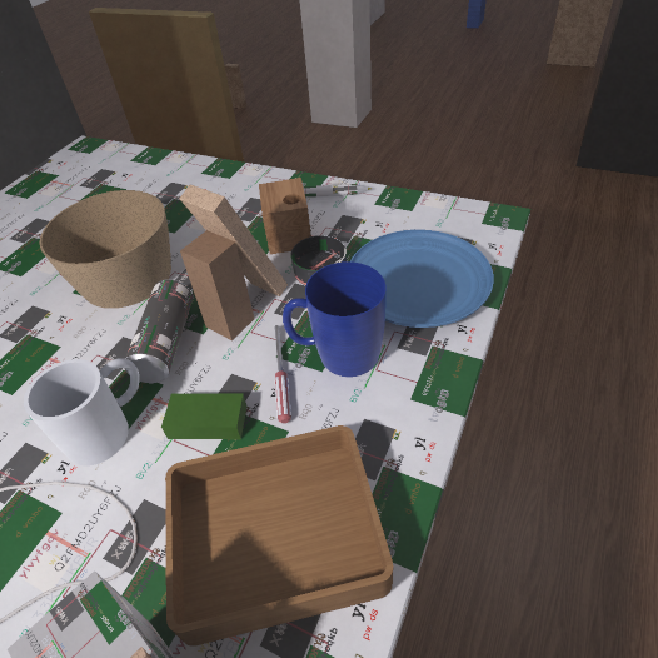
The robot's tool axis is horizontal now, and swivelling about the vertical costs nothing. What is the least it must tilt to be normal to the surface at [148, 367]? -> Approximately 1 deg.
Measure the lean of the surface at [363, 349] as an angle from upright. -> Approximately 4 deg.
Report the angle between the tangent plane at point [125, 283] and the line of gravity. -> Approximately 12 deg.
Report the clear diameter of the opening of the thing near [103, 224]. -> Approximately 163 millimeters.
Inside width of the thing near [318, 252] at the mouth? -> Approximately 74 millimeters.
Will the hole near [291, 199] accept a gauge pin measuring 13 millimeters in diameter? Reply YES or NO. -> YES.
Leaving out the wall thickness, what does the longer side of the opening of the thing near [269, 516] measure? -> Approximately 173 millimeters.
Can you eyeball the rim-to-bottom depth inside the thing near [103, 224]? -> Approximately 88 millimeters.
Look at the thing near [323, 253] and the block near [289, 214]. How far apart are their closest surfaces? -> Approximately 15 millimeters.
